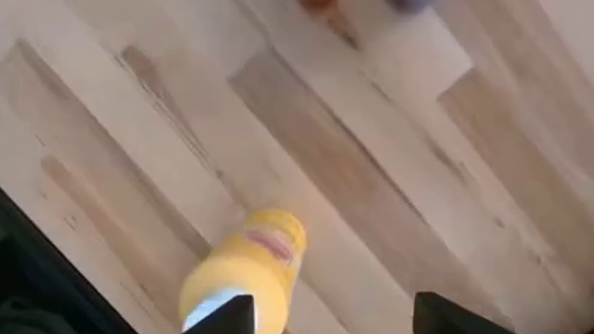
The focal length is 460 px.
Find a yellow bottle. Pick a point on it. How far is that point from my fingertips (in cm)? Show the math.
Where the fingertips would meet: at (343, 309), depth: about 10.9 cm
Yellow bottle: at (253, 264), depth: about 19.9 cm
Ahead = object depth - fingertip depth = 19.9 - 10.9 = 9.0 cm
Right of the fingertips: about -3.0 cm
Down from the fingertips: about -0.4 cm
Distance = sqrt(ahead^2 + right^2 + down^2) = sqrt(9.0^2 + (-3.0)^2 + (-0.4)^2) = 9.5 cm
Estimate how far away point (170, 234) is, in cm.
34.3
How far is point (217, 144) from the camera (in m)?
0.325
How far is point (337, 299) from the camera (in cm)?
34.2
